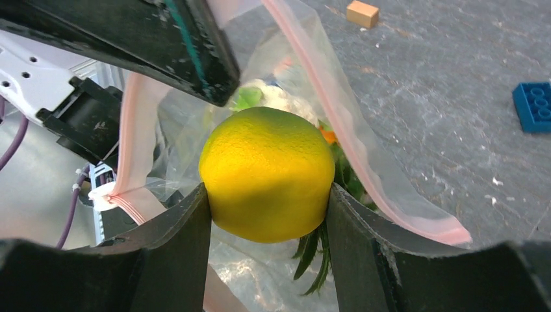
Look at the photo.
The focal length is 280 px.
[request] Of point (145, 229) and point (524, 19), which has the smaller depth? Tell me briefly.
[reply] Point (145, 229), by the look of it.
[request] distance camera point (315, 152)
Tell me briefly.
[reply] Point (315, 152) sits about 129mm away.
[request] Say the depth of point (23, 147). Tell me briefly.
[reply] Around 495mm.
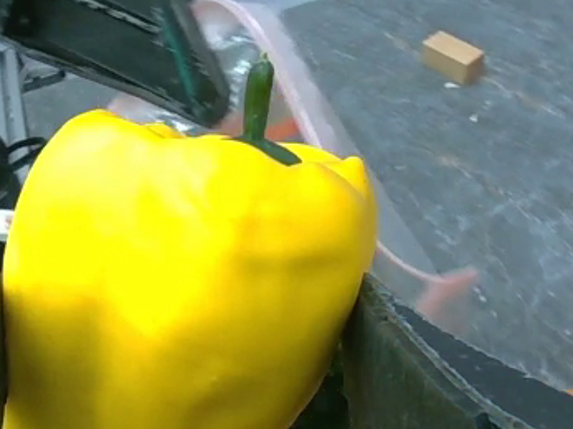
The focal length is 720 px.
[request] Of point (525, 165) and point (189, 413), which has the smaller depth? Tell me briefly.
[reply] Point (189, 413), by the look of it.
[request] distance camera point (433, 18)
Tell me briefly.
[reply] Point (433, 18) sits about 729mm away.
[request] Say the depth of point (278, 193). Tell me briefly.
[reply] Around 120mm.
